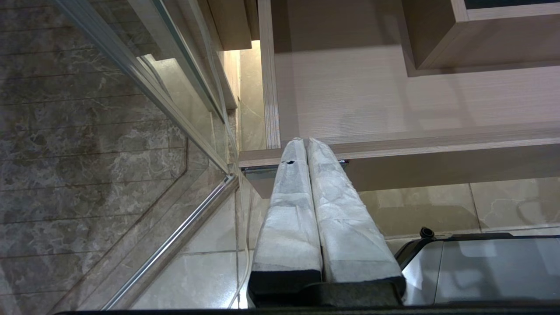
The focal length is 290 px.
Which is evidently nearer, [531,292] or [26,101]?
[531,292]

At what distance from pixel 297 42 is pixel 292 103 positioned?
119 millimetres

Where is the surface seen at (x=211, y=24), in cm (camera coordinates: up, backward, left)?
(23.5, -47.8, 11.6)

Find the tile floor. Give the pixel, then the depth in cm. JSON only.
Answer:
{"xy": [188, 280], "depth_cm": 64.2}

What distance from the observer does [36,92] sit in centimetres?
75.2

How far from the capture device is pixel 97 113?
73.3 centimetres

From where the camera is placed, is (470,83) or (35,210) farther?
(35,210)

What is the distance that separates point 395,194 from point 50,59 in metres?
0.990

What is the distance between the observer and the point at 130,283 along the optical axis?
612 millimetres

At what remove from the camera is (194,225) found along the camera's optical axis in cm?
65.5

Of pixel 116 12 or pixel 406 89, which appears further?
pixel 406 89

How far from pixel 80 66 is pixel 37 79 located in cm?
11.5

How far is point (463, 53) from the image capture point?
0.457m

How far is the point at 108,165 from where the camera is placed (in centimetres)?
69.5

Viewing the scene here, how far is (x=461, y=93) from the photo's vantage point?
1.596ft

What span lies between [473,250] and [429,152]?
0.286 meters

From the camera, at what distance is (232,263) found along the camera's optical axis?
0.655 meters

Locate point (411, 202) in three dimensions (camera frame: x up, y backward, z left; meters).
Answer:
(-0.096, -0.698, -0.325)
